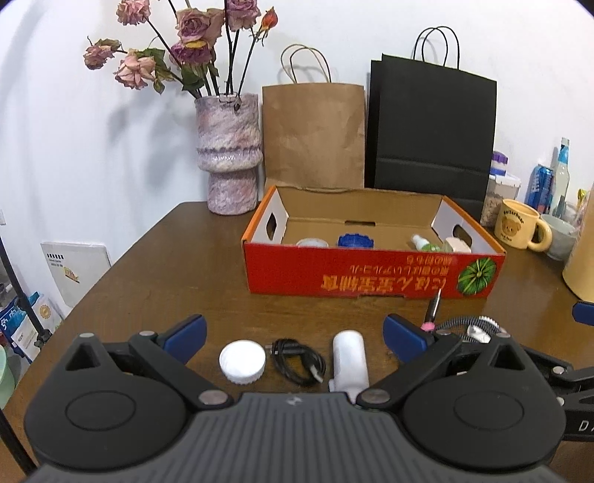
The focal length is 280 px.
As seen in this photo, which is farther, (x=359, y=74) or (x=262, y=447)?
(x=359, y=74)

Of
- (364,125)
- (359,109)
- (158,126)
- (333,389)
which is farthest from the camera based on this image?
(158,126)

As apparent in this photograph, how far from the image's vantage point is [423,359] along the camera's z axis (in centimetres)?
7.6

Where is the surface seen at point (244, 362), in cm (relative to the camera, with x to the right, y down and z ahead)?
(-4.4, 10.0, 22.4)

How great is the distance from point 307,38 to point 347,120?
21.5 centimetres

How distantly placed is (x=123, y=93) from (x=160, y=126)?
159 mm

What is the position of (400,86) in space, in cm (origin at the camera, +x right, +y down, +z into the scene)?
(19.0, -29.3, 41.5)

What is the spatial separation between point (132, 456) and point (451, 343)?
0.099 m

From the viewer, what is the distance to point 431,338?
97 millimetres

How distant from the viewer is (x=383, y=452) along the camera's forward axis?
0.040 metres

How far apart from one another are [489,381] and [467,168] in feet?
1.775

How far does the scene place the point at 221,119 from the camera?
1.481 ft

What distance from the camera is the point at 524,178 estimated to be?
1.834ft

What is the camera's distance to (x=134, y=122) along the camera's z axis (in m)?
0.577

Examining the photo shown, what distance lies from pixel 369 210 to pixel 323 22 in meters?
0.424

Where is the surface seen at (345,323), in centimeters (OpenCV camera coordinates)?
(5.4, 8.2, 29.0)

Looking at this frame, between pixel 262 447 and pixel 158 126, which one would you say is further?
pixel 158 126

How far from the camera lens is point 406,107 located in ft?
1.414

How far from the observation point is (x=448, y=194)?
0.495 meters

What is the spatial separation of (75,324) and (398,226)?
562 mm

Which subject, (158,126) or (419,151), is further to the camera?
(158,126)

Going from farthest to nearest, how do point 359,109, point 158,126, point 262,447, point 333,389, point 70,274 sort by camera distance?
point 70,274 > point 158,126 > point 359,109 > point 333,389 > point 262,447

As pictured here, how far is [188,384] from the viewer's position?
0.206 ft
